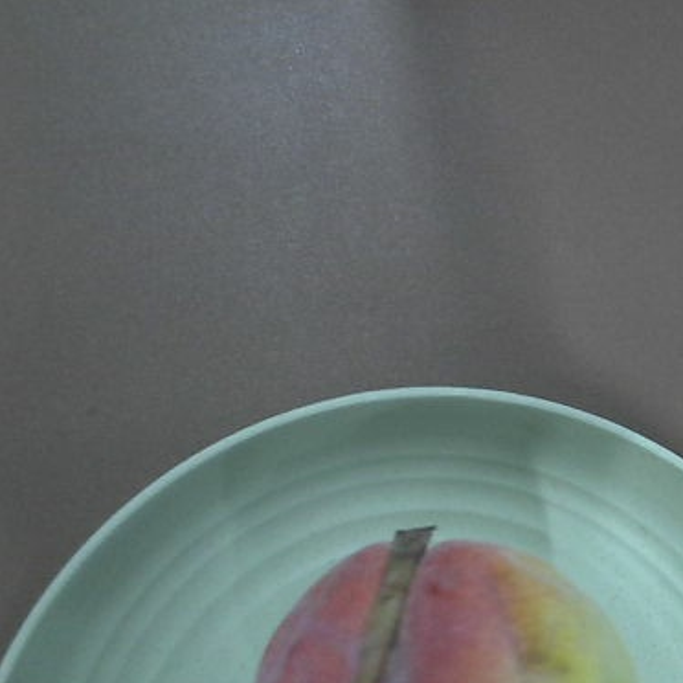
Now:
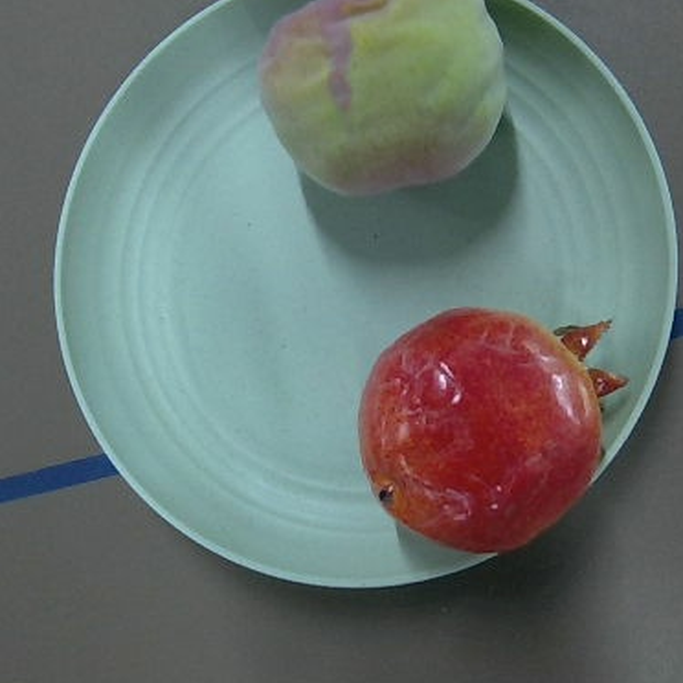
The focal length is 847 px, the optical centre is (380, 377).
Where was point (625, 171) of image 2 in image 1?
out of view
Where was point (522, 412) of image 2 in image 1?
out of view
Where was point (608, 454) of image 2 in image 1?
out of view
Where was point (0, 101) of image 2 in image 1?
out of view
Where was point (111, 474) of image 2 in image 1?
out of view
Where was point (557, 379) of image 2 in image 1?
out of view
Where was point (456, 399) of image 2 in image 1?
out of view
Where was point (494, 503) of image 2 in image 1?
out of view
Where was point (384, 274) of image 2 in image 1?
out of view
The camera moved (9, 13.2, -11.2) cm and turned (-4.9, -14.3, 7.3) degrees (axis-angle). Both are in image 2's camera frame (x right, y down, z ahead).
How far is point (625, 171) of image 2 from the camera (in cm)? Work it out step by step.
Match in image 1: out of view, so can't triangulate
Depth by eye ≈ 30.0 cm
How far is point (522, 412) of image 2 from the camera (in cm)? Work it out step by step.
Match in image 1: out of view, so can't triangulate
Depth by eye ≈ 24.8 cm
